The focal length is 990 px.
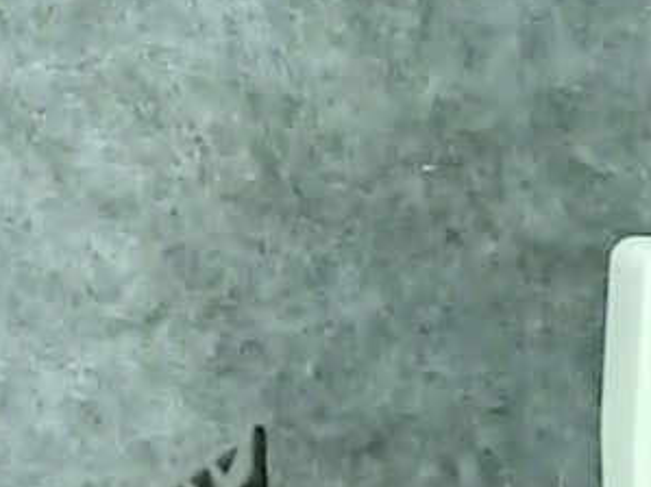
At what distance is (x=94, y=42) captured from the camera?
0.135m

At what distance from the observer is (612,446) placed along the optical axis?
13.8 cm

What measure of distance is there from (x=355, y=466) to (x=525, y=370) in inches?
1.12

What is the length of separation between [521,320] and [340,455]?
0.033 metres

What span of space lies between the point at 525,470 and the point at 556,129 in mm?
50

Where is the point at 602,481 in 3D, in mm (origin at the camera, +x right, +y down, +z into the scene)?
(41, 36, 146)

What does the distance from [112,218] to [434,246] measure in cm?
4.5

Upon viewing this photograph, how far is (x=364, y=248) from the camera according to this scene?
0.458ft

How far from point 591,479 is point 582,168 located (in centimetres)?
4.6

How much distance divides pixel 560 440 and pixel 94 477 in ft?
0.221

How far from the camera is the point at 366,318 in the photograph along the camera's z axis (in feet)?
0.461

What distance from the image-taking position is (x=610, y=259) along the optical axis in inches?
5.59

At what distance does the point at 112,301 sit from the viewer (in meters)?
0.138

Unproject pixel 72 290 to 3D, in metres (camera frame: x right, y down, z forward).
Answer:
(-0.035, 0.006, 0.137)

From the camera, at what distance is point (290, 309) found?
0.457ft

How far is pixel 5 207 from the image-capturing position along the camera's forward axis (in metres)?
0.136

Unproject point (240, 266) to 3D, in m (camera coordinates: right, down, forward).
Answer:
(-0.012, 0.003, 0.138)

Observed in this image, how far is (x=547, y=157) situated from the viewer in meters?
0.141
